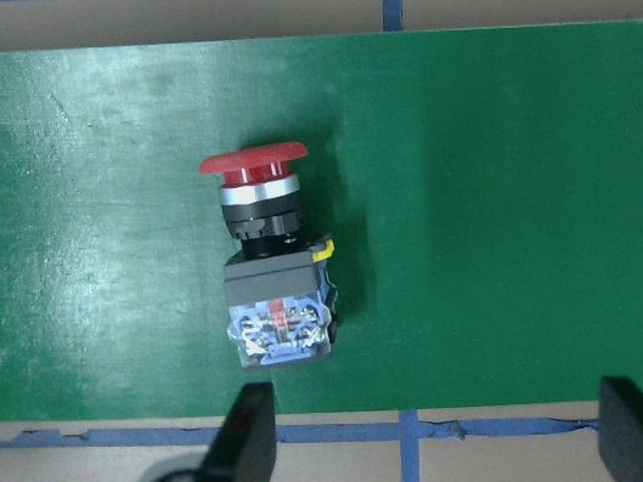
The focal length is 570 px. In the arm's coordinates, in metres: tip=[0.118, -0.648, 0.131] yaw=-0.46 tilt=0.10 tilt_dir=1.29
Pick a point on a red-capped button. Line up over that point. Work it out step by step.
Red-capped button: at (258, 165)
Going straight down, the gripper lands at: (424, 330)
Offset right in the image: about -0.060 m
Offset up in the image: about 0.066 m
Image right, in the arm's axes = (cos(yaw), sin(yaw)) = (cos(-0.46), sin(-0.46)) = (0.896, -0.444)
Image up, in the arm's axes = (-sin(yaw), cos(yaw)) = (0.444, 0.896)
Move = offset right * image right + offset up * image up = -0.060 * (0.896, -0.444) + 0.066 * (0.444, 0.896) = (-0.024, 0.086) m
Target = tip + move = (0.118, -0.648) + (-0.024, 0.086) = (0.094, -0.562) m
Distance to move = sqrt((-0.024)^2 + 0.086^2) = 0.089 m
Lined up to begin with (within 0.02 m)? 0.089 >= 0.02, so no
